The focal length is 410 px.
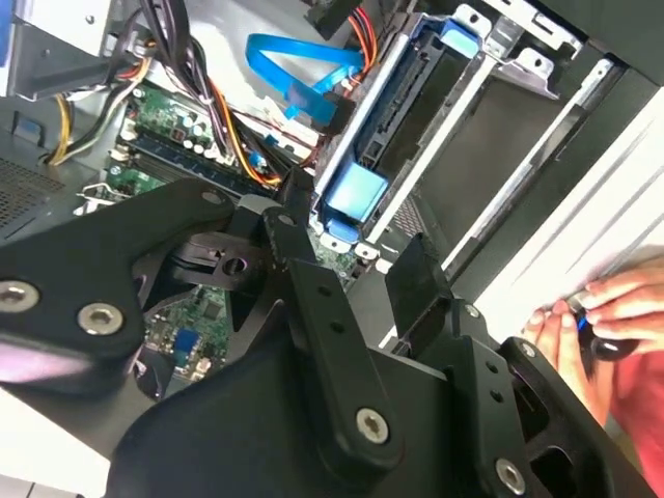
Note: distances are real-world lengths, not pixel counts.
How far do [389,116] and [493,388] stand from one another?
0.477 ft

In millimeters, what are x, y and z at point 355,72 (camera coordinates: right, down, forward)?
(16, -109, 257)

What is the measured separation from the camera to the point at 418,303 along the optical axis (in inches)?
5.16

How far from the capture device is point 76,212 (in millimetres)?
340

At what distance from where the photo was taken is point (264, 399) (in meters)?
0.069

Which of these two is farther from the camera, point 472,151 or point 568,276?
point 568,276

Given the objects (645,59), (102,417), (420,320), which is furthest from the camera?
(645,59)

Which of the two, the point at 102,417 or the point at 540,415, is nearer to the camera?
the point at 102,417

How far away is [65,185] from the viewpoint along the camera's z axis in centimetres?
32.8

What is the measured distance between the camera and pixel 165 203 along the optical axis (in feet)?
0.317

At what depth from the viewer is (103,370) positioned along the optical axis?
0.201 feet

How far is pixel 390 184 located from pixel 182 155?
0.650 ft

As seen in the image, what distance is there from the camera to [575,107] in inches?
7.23

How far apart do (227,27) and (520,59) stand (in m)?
0.229

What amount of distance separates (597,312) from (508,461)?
0.411 m

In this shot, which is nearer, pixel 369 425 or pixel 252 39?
pixel 369 425

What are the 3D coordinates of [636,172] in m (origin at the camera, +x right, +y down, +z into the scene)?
(0.283, -0.068, 0.375)

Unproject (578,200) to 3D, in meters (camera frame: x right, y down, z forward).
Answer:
(0.237, -0.043, 0.390)

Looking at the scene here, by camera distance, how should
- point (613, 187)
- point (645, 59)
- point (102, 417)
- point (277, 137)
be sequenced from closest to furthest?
point (102, 417)
point (645, 59)
point (277, 137)
point (613, 187)

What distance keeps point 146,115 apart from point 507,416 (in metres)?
0.340

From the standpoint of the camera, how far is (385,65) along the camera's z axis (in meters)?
0.194

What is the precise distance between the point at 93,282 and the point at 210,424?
3.1 cm

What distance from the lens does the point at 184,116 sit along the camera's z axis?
0.330 meters
